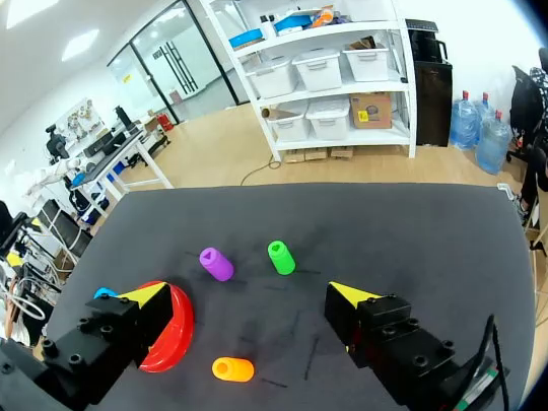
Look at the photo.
Q1. How far is the spot at (415, 149) beyond the spot at (371, 282) as seen from the camera?
A1. 42.8 inches.

Q2. Please tell me the depth of the spot at (260, 289) as seen from the camera.
A2. 11.7 inches.

Q3. How far off is the spot at (337, 83) from whoever took this picture?
A3. 43.7 inches.

Q4. How far from the spot at (415, 149) is the spot at (371, 282)?
A4. 60.6 inches.

Q5. the depth at the spot at (265, 273)?
A5. 12.3 inches.

Q6. Who's closer to the camera, the spot at (234, 151) or the spot at (187, 69)?
A6. The spot at (234, 151).

